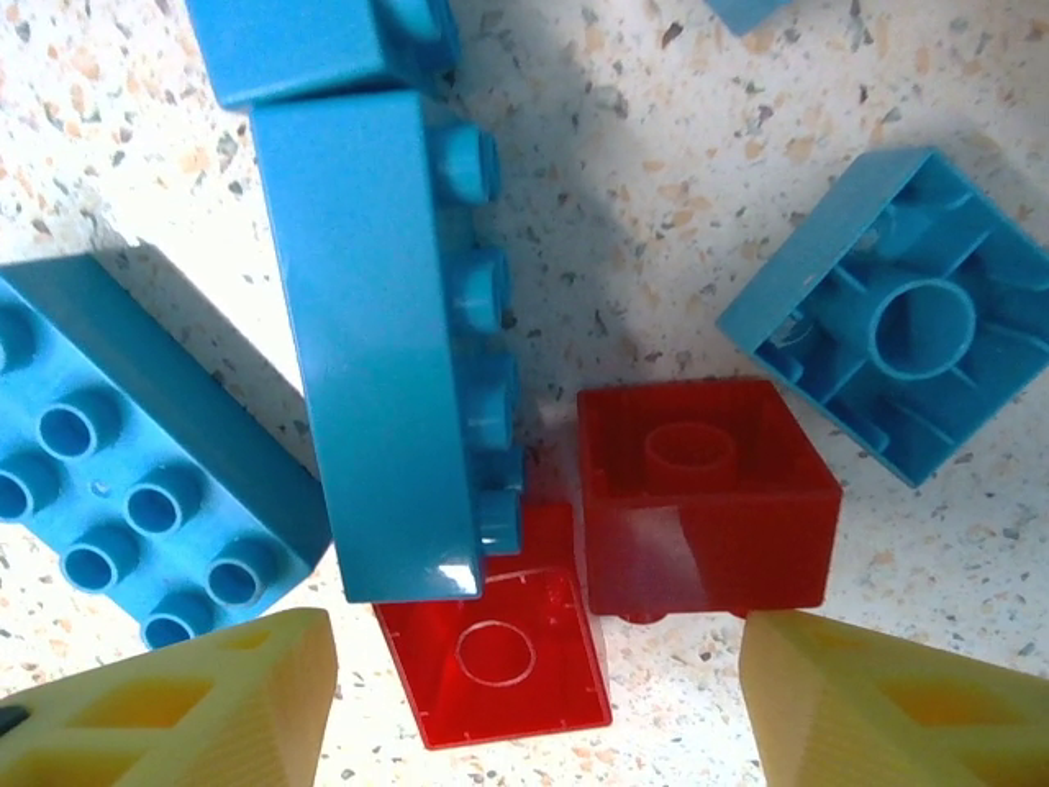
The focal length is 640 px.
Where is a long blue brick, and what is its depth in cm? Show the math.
Pixel: (172, 509)
Edge pixels: (40, 538), (204, 371)
Span in pixels = √((204 − 40)² + (538 − 371)²) = 234 px
True span ≈ 3.6 cm
Depth = focal length × true span / span in pixels = 640 × 3.6 / 234 = 9.8 cm
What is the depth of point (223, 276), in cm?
10.6
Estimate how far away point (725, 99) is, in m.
0.094
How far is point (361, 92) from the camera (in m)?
0.070
